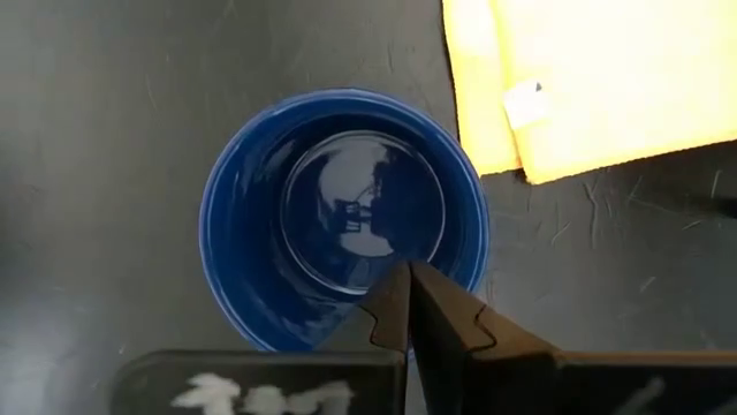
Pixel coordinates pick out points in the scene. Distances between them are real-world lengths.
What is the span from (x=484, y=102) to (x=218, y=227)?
0.501 ft

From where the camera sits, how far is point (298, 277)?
0.208 m

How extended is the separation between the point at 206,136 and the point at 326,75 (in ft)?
0.281

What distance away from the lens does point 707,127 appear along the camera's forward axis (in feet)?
0.639

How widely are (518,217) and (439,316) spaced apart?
16.3cm

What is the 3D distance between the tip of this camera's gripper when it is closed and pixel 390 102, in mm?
61

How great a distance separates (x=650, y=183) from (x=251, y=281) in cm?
21.9

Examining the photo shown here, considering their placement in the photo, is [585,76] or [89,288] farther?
[89,288]

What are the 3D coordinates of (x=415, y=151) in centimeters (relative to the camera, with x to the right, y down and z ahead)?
(2.4, -3.1, 20.5)

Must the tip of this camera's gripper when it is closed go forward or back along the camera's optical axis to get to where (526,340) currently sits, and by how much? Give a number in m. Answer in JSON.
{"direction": "back", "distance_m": 0.050}

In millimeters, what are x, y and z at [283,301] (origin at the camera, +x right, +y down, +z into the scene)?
(-43, 46, 178)

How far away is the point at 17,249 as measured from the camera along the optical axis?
258 mm

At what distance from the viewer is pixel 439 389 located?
0.073m

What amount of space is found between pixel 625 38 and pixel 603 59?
0.048 feet

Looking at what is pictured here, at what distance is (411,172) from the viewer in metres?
0.211

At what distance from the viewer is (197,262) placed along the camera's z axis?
24.3 cm

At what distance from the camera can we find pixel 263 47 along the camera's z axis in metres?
0.223

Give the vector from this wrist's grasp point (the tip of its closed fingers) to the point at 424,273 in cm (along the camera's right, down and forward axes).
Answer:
(0.2, -0.2, -1.8)

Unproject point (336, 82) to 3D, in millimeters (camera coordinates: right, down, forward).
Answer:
(-21, -74, 220)

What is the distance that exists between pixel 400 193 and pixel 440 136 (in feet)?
0.275

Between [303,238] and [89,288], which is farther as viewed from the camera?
[89,288]

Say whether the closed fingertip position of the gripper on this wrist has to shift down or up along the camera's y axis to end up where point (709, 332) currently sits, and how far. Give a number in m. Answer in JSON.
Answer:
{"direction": "down", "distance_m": 0.053}

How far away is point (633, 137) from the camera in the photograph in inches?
7.86

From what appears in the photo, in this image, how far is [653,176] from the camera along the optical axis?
0.205 meters

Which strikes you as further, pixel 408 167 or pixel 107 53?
pixel 107 53
